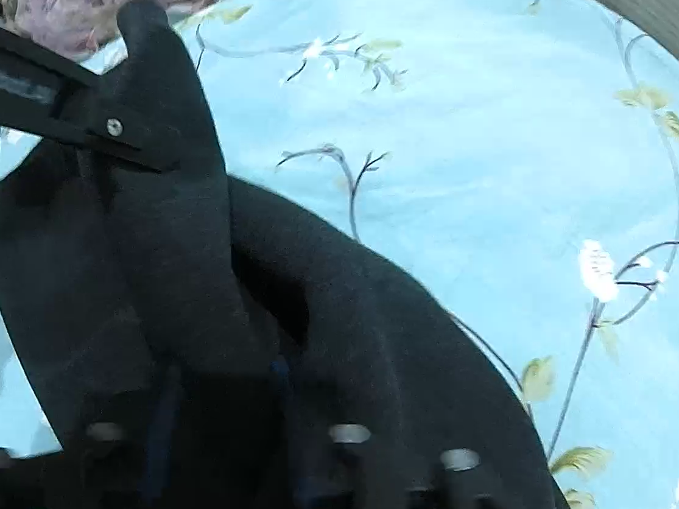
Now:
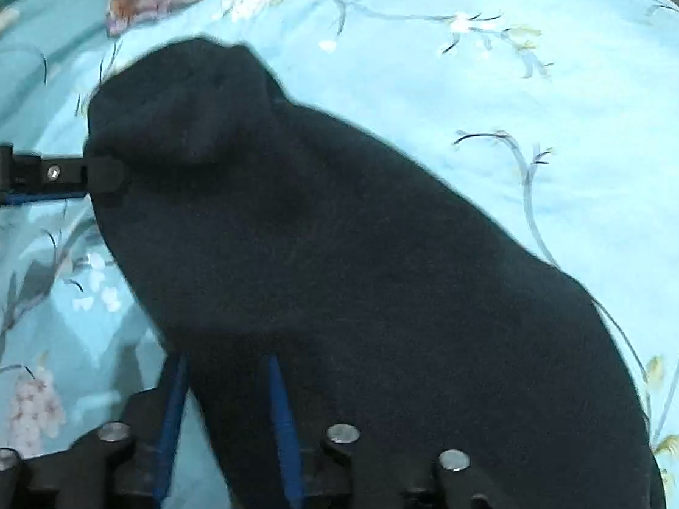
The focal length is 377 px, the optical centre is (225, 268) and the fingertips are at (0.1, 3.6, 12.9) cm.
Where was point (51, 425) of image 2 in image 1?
out of view
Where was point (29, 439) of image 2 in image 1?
out of view
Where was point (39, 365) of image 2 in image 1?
out of view
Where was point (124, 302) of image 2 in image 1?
out of view
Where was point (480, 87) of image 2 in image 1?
[318, 107]
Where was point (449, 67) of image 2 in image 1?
[290, 93]
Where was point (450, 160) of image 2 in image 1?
[269, 182]
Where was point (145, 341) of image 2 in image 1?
[9, 362]
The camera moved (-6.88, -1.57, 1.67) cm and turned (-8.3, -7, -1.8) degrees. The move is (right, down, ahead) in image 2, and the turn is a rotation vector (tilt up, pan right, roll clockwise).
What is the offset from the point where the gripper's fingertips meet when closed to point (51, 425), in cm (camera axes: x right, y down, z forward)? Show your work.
Same point in image 1: out of view, so can't triangulate
Depth: about 20.3 cm
Right of the camera: about -10.9 cm
Down from the camera: about 9.8 cm
From the fingertips = (right, down, depth) - fingertips = (-10.9, 9.8, 20.3) - (0.1, 3.6, 12.9) = (-11.0, 6.2, 7.4) cm
If I closed now, would that point be between the fingertips? no
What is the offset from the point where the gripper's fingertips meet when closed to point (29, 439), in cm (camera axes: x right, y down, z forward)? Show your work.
Same point in image 1: out of view, so can't triangulate
Depth: about 20.6 cm
Right of the camera: about -13.0 cm
Down from the camera: about 11.3 cm
From the fingertips = (right, down, depth) - fingertips = (-13.0, 11.3, 20.6) - (0.1, 3.6, 12.9) = (-13.1, 7.7, 7.7) cm
If I closed now, would that point be between the fingertips? no
